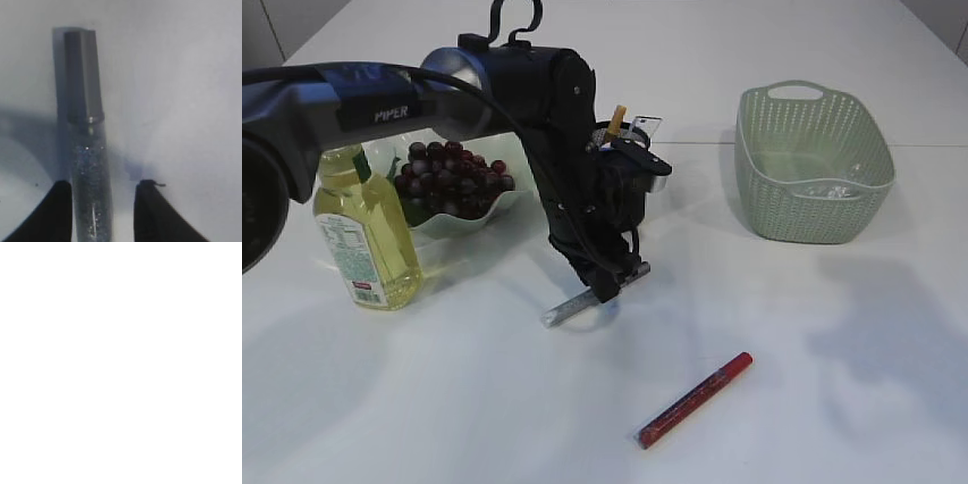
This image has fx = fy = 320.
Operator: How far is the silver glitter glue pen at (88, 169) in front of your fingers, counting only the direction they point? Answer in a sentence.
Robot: The fingertips would draw even with the silver glitter glue pen at (88, 169) after a forward move of 0.6 cm.
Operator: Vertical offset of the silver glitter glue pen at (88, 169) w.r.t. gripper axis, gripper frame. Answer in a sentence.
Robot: In the wrist view, the vertical jog that puts the tool tip in line with the silver glitter glue pen at (88, 169) is 1.1 cm up.
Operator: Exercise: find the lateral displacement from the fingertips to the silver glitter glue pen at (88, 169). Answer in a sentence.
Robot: For the fingers to line up with the silver glitter glue pen at (88, 169), the hand should shift 0.6 cm to the left.
